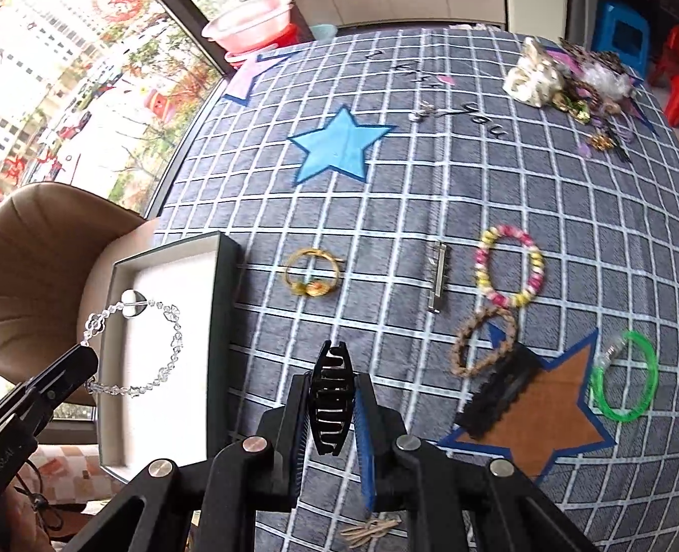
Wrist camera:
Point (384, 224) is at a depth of 0.289 m.
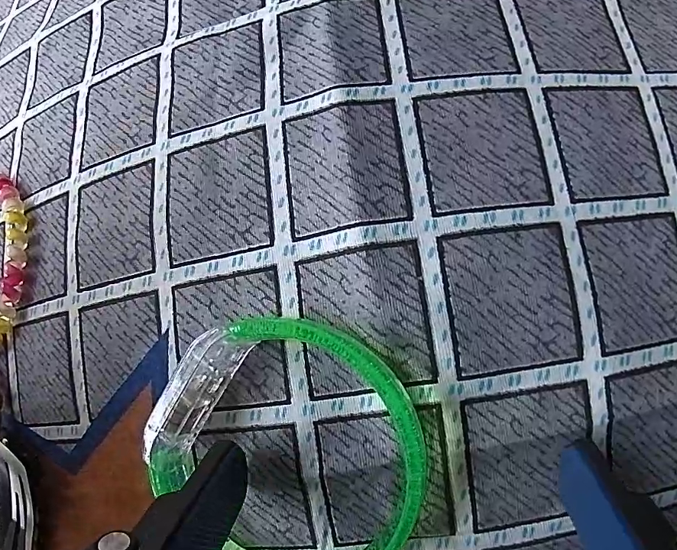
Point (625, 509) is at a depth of 0.072 m.
